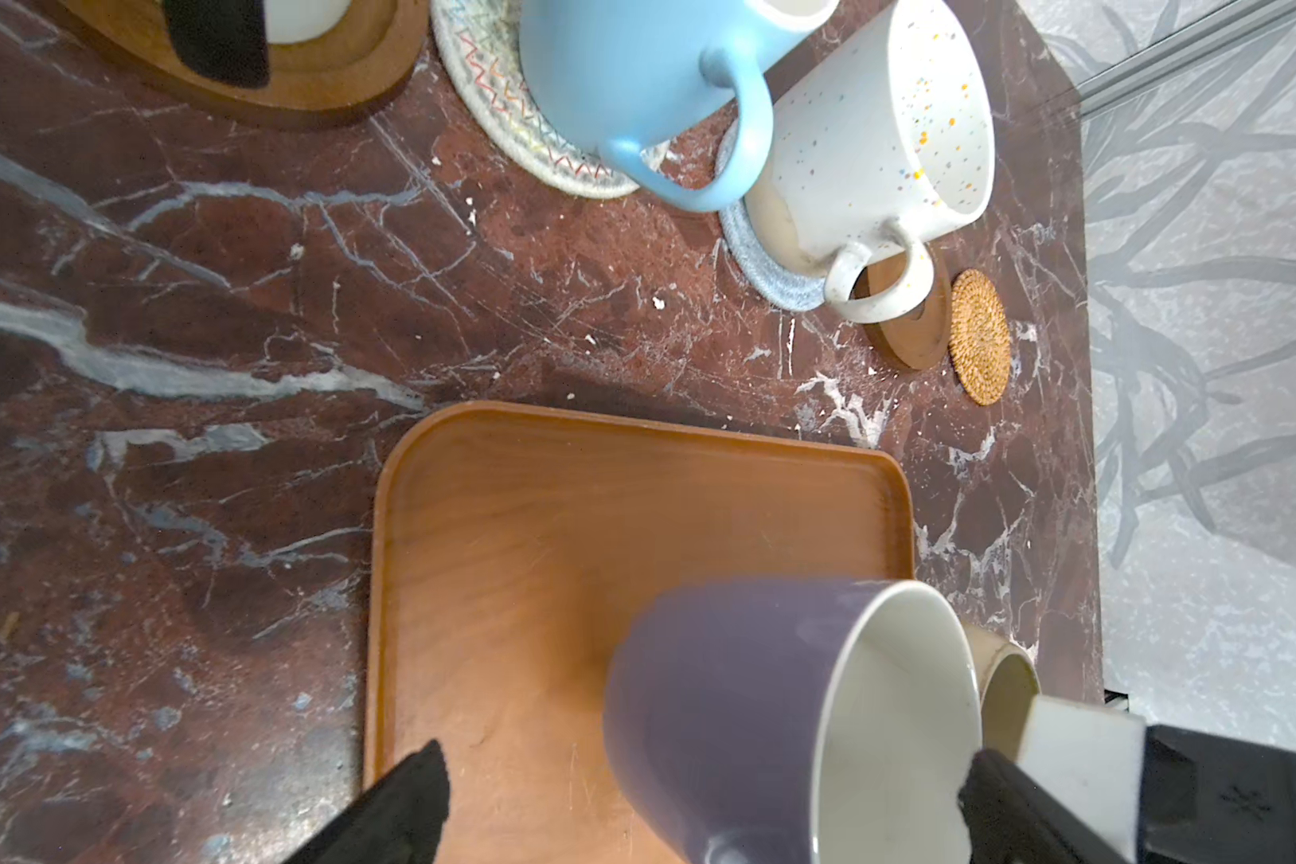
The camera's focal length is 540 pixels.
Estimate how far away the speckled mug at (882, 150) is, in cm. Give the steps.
Real size ≈ 9.7 cm
Edges: (800, 81), (969, 223)
Size in the image = √((969 − 800)² + (223 − 81)²) = 221 px
Depth = focal length × real size ÷ size in the image = 540 × 9.7 ÷ 221 = 23.7 cm
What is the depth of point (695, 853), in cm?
14.4
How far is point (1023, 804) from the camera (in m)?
0.08
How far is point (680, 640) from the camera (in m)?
0.16
